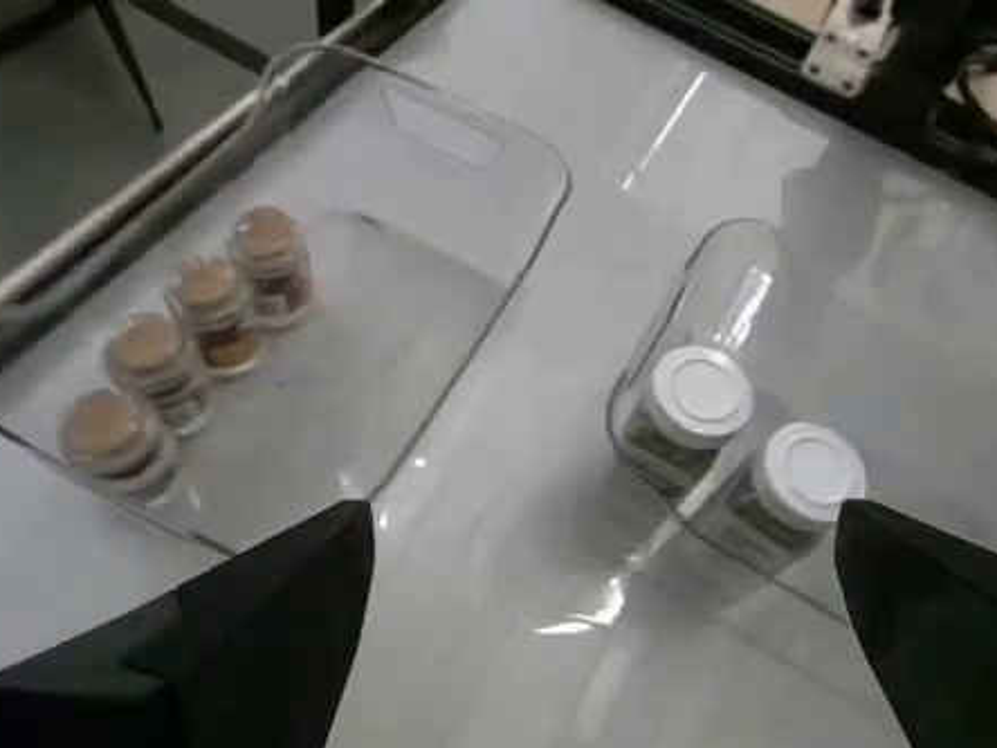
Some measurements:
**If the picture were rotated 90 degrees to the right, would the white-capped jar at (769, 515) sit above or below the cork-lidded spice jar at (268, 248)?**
below

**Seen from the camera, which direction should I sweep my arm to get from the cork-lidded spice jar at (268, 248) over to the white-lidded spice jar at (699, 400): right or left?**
right

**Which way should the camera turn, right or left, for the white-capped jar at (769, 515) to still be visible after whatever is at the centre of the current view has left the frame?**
right

